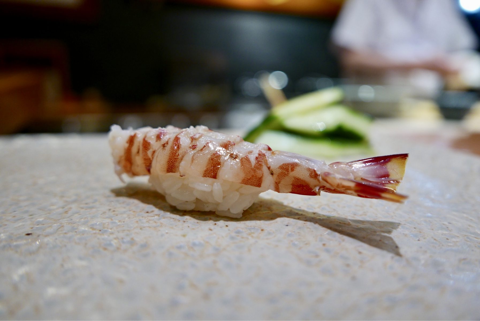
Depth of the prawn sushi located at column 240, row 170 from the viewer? about 123 millimeters
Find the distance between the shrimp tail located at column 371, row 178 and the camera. about 118 millimeters
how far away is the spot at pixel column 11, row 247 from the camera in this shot about 111 millimeters
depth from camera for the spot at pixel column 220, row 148 about 127 millimeters
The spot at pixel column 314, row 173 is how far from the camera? about 120 millimeters
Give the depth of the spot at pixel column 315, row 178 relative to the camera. about 120 millimeters
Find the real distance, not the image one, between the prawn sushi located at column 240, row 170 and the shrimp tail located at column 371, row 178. about 39 millimeters
